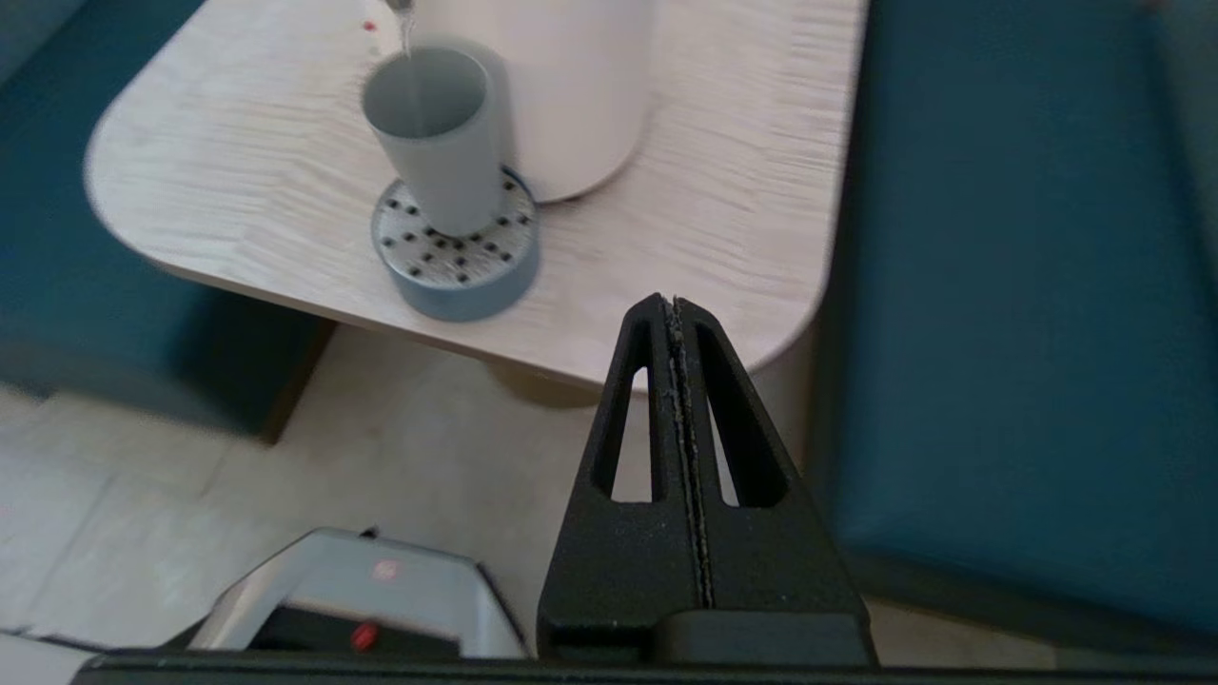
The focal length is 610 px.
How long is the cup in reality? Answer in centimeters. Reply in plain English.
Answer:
About 11.7 cm.
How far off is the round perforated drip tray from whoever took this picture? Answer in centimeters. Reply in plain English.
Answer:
Roughly 42.1 cm.
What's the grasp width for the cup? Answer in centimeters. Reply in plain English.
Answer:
The cup: about 7.0 cm.
